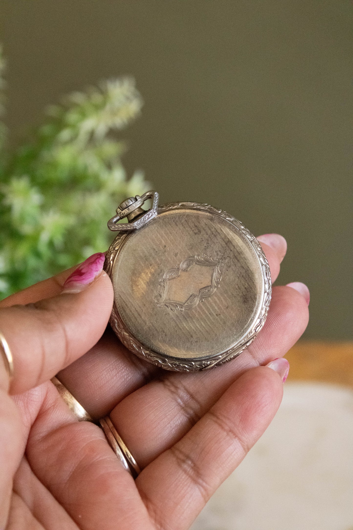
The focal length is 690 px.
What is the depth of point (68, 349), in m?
0.178
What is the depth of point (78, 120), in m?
0.237
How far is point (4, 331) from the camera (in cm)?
16.9
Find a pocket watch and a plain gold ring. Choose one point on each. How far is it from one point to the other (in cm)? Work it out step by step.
Pocket watch: pixel (185, 283), depth: about 20.0 cm
Plain gold ring: pixel (123, 448), depth: about 19.4 cm
Offset in the image plane: about 4.9 cm
Depth offset = 20.0 - 19.4 = 0.6 cm
Straight-line distance = sqrt(offset in the image plane^2 + depth offset^2) = sqrt(4.9^2 + 0.6^2) = 4.9 cm
